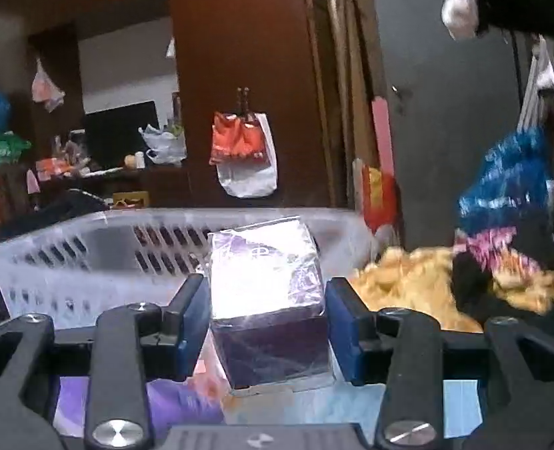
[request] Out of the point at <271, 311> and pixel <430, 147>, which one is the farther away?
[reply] Pixel <430, 147>
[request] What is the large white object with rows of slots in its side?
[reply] A plastic basket
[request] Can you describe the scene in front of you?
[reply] Your black gripper is around a shiny, plastic-wrapped box, with a white slotted basket just behind it. Farther back is a cluttered room with a brown wooden panel, a grey door or cabinet, and several bags. A heap of yellowish fabric lies to the right.
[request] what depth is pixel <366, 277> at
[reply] 1.30 m
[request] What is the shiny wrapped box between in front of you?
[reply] It is between the two fingers of your gripper.
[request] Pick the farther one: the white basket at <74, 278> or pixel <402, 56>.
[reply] Pixel <402, 56>
